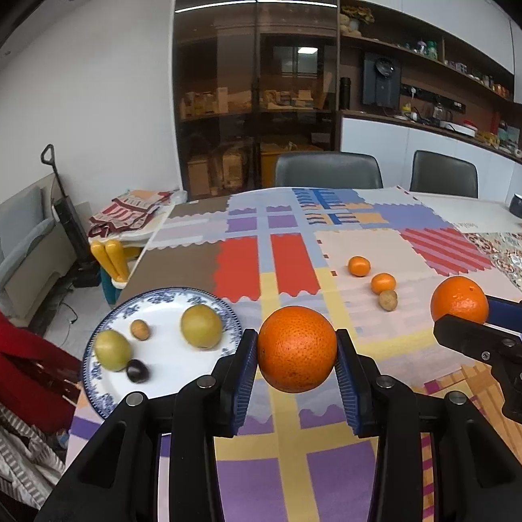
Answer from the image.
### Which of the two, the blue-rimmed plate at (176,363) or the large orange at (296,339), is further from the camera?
the blue-rimmed plate

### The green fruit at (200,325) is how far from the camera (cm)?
24.4 centimeters

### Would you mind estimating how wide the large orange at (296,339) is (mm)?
34 millimeters

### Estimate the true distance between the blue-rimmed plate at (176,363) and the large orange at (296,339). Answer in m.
0.216 meters

